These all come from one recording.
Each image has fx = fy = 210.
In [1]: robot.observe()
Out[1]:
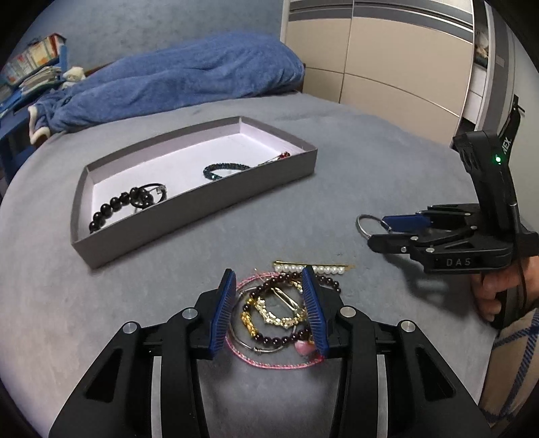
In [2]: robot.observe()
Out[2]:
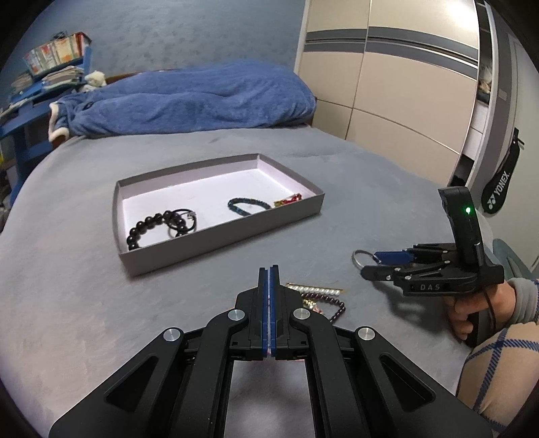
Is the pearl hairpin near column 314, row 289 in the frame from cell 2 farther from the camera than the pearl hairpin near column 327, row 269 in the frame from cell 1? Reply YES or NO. YES
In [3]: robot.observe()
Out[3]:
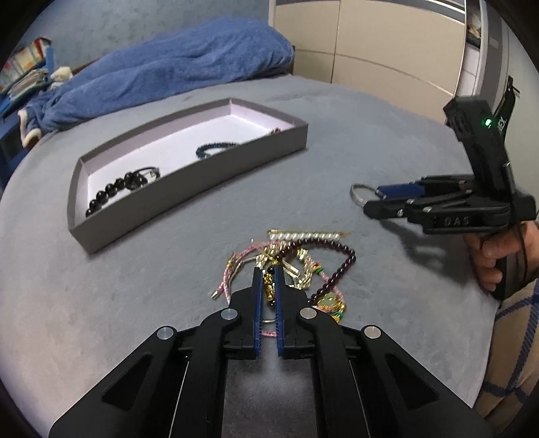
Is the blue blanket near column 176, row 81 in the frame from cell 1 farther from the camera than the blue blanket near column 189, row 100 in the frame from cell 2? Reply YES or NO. NO
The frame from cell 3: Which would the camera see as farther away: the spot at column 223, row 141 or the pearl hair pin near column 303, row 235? the spot at column 223, row 141
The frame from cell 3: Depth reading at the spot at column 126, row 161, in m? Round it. 0.24 m
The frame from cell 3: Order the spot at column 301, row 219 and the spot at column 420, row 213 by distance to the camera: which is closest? the spot at column 420, row 213
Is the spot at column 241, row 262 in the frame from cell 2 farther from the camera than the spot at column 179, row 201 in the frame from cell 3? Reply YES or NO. YES
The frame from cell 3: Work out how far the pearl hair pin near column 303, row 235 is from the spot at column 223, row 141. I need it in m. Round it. 0.18 m
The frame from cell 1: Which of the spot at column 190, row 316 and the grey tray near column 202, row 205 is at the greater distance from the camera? the grey tray near column 202, row 205
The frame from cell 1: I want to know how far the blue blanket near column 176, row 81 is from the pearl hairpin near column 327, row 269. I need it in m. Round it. 0.94 m
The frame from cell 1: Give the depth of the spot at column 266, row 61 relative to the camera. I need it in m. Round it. 0.78 m
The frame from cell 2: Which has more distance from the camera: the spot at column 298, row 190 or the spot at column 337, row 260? the spot at column 298, row 190
